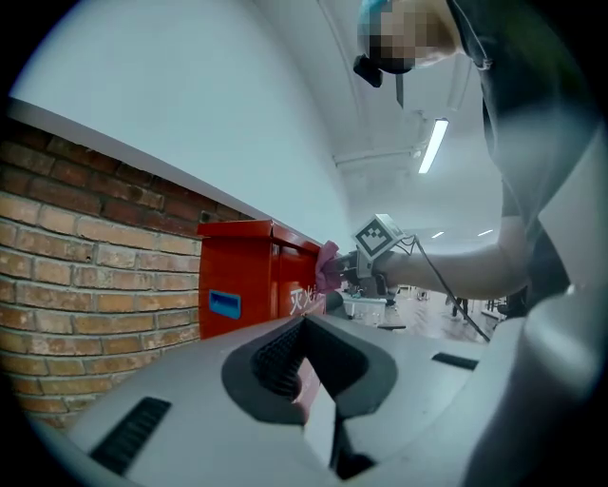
### Of the spot at pixel (290, 282) and the spot at pixel (266, 223), which sits deeper in the scene?
the spot at pixel (290, 282)

### Of the spot at pixel (202, 165) and the spot at pixel (252, 269), which sits deeper in the scene?
the spot at pixel (202, 165)

### Of the spot at pixel (183, 274) and the spot at pixel (301, 263), which sits deeper in the scene?
the spot at pixel (183, 274)

